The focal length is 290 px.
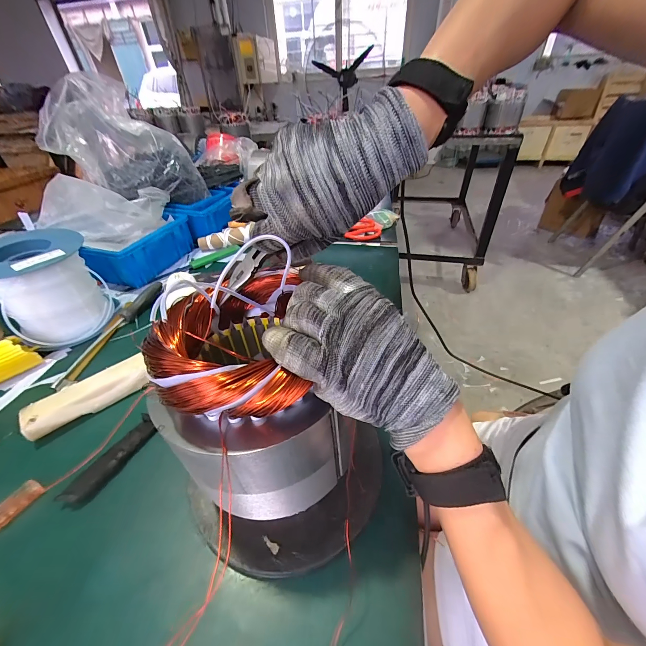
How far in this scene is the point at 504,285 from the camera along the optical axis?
1.78 metres

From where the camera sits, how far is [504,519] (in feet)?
0.61

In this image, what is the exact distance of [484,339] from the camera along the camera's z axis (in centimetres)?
139.7

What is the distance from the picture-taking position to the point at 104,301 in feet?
1.70

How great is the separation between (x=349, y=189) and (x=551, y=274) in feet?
7.14

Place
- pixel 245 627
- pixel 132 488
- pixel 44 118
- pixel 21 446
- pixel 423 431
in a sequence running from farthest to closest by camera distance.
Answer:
pixel 44 118 > pixel 21 446 > pixel 132 488 > pixel 245 627 > pixel 423 431

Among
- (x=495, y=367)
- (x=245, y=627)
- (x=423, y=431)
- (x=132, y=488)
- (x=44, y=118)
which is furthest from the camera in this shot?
(x=495, y=367)

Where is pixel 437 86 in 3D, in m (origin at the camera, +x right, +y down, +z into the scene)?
(0.075, -0.155, 0.193)

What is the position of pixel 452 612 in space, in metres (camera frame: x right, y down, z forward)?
(0.153, 0.342, 0.347)

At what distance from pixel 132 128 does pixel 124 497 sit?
0.69 metres

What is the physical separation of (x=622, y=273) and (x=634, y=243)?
1.624 feet

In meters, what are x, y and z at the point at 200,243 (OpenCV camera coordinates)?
(-0.289, -0.188, 0.692)

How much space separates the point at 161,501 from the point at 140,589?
6.6cm

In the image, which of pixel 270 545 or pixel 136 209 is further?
pixel 136 209

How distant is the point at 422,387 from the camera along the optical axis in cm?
19.1

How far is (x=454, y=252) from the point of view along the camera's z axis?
6.832 feet

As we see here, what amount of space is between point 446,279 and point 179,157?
5.278 feet

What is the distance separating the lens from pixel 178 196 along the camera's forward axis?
2.262 feet

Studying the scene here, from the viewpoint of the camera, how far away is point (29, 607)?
0.783 feet

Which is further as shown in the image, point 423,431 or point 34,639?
point 34,639

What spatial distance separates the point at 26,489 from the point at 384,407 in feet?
1.24

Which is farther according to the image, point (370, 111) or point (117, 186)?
point (117, 186)

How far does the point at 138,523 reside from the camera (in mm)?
279
